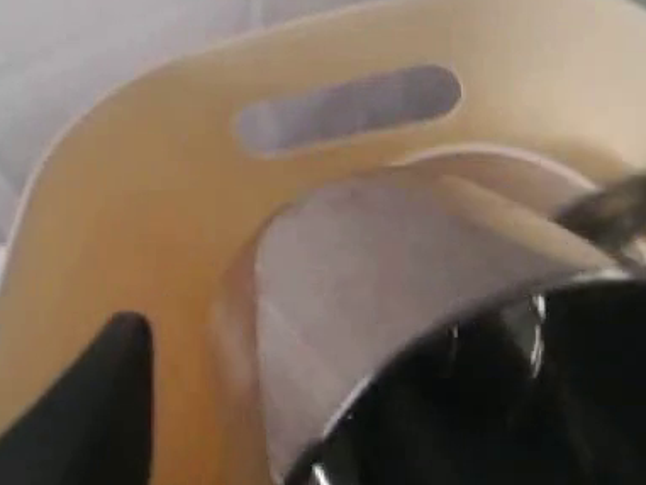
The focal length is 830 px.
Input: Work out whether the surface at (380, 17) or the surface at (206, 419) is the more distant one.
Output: the surface at (206, 419)
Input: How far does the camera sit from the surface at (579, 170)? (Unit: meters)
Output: 0.274 m
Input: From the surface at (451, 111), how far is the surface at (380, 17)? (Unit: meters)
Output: 0.047 m
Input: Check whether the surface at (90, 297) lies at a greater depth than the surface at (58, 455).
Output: yes
